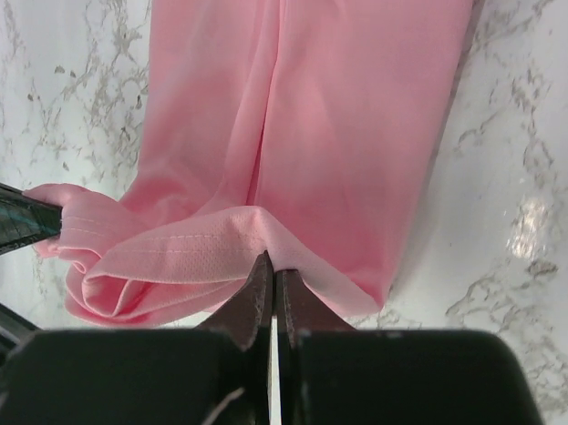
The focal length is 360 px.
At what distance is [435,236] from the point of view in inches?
7.72

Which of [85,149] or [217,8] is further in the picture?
[85,149]

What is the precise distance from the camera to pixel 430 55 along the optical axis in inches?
7.09

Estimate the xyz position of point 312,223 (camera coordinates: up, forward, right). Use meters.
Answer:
(-0.007, 0.221, 0.017)

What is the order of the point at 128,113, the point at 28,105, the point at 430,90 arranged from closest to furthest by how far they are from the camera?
the point at 430,90, the point at 128,113, the point at 28,105

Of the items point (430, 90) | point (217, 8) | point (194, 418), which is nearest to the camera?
point (194, 418)

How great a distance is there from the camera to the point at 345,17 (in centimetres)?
19.6

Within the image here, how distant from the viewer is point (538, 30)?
0.16 m

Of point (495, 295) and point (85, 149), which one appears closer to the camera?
point (495, 295)

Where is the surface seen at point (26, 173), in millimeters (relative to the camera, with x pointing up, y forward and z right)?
(44, 392, -287)

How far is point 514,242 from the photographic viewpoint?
0.18 meters

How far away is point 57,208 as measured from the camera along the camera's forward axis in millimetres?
179

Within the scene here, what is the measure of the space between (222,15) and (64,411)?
25.1 centimetres

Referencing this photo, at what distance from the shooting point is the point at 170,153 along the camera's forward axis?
0.851 feet

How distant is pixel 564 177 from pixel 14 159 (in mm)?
499

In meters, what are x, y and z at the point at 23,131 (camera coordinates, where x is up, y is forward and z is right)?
(0.088, 0.381, -0.283)

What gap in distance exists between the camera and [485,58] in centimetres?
17.1

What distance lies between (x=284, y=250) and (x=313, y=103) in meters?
0.11

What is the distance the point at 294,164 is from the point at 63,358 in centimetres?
19.6

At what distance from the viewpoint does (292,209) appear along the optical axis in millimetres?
225

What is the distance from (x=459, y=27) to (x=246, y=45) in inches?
4.90

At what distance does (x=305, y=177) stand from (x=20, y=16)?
13.67 inches

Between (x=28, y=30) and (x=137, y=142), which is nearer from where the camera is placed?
(x=137, y=142)
